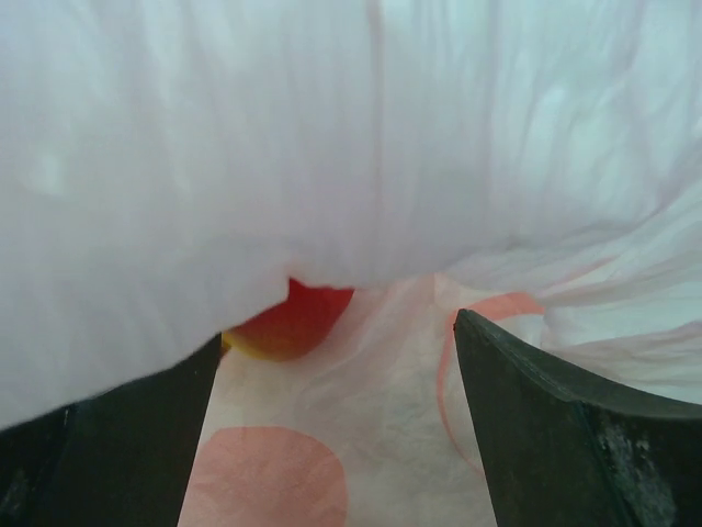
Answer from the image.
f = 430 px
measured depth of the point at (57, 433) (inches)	2.7
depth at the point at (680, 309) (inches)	6.8
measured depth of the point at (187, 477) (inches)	4.7
